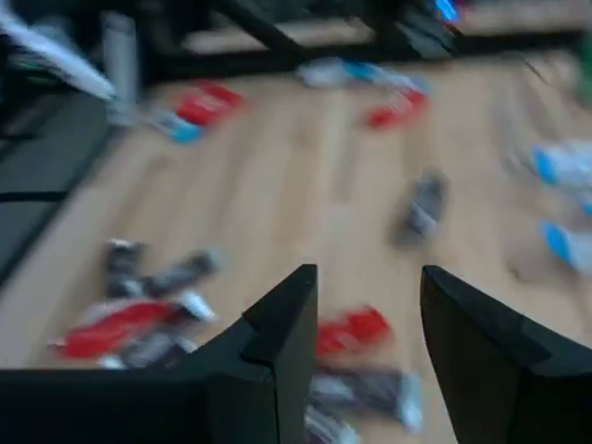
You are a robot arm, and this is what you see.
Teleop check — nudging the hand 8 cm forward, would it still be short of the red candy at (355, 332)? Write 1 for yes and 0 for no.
1
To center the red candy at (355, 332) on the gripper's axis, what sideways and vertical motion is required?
left: 0.1 cm / down: 11.7 cm
